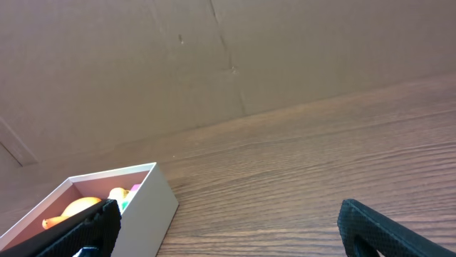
Is the container at (154, 207) right of the gripper or left of it?
Left
Could you estimate how far the container at (154, 207) is from the camera? Measure in cm.
~33.1cm
